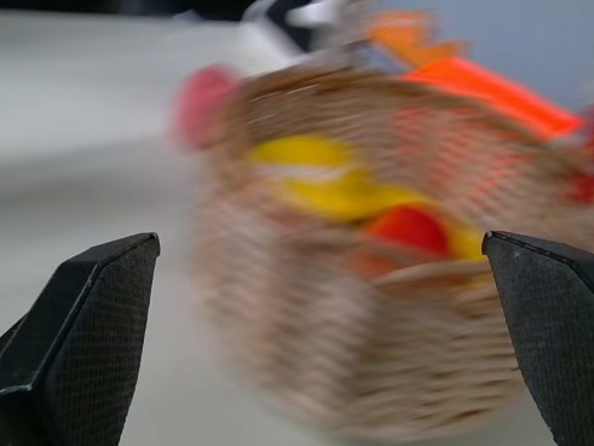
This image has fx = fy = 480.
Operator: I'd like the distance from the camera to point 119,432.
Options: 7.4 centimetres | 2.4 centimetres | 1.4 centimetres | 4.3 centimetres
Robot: 7.4 centimetres
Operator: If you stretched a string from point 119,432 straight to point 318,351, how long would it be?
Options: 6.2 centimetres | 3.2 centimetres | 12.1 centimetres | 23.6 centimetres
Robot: 12.1 centimetres
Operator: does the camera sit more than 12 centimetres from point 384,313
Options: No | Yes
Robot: Yes
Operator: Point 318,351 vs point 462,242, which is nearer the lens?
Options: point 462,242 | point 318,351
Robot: point 318,351
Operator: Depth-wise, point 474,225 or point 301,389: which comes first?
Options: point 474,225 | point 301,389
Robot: point 301,389
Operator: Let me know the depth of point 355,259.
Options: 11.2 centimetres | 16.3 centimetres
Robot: 16.3 centimetres
